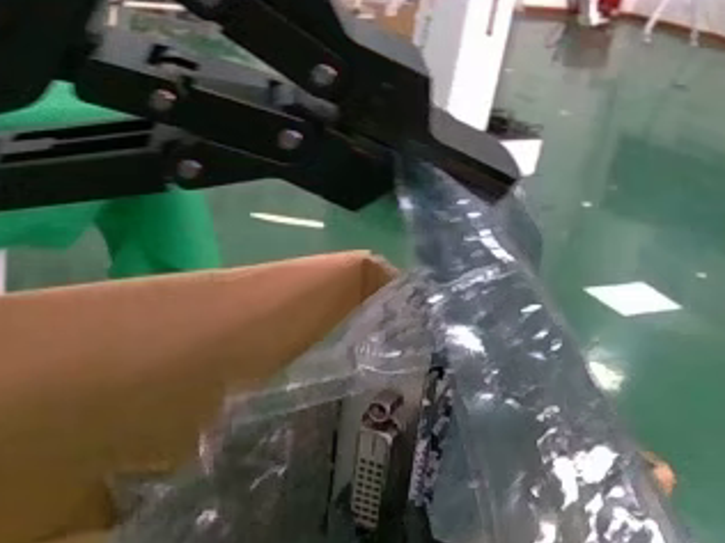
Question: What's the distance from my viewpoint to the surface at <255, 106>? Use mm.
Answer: 181 mm

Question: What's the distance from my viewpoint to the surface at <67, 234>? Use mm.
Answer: 1342 mm

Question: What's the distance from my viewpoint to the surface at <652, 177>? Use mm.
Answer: 3946 mm

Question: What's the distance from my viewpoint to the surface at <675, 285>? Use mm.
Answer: 2930 mm

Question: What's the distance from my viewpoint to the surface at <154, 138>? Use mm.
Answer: 188 mm

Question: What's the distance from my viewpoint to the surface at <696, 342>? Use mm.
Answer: 2577 mm

